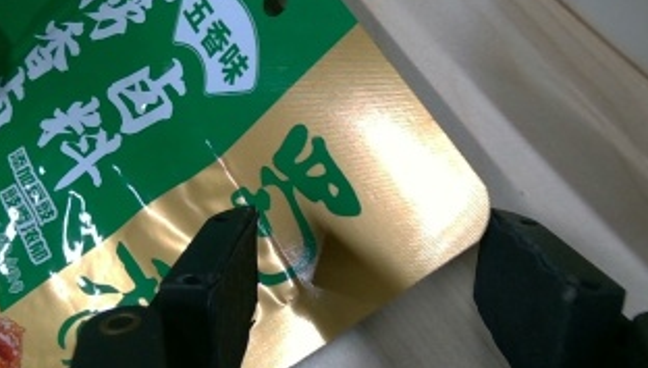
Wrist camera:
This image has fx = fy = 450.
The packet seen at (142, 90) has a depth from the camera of 5 inches.
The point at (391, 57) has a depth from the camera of 5 inches.
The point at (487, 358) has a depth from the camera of 4 inches.
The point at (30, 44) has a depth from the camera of 6 inches.
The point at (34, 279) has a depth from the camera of 5 inches.
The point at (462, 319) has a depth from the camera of 4 inches.
